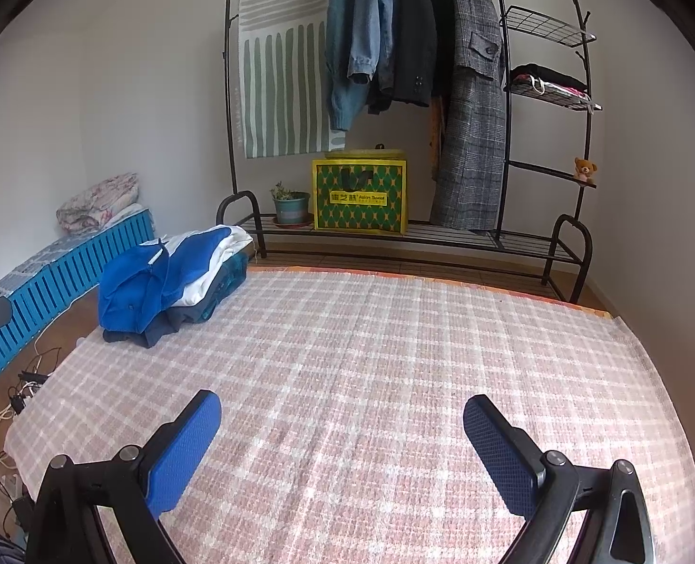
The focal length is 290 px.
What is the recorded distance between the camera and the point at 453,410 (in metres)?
0.292

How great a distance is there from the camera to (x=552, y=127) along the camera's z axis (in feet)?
3.283

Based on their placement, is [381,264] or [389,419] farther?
[381,264]

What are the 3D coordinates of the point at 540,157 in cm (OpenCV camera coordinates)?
(92.3, -62.4, 109.4)

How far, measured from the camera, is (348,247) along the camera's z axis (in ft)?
4.804

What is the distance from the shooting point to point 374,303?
492mm

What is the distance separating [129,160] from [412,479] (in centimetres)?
242.0

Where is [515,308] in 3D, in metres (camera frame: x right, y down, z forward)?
(0.313, 0.043, 0.480)

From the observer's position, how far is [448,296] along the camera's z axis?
1.676ft

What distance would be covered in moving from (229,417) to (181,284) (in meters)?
0.214

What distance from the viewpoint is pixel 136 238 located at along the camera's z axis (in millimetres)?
1689

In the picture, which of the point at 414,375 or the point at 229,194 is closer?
the point at 414,375

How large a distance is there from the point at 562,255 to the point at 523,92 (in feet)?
2.100

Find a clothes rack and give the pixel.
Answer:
[504,97]

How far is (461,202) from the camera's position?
2.662 ft

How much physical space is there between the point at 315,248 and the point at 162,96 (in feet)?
4.848

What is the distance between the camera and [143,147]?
4.998 ft

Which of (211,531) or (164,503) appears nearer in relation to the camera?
(164,503)
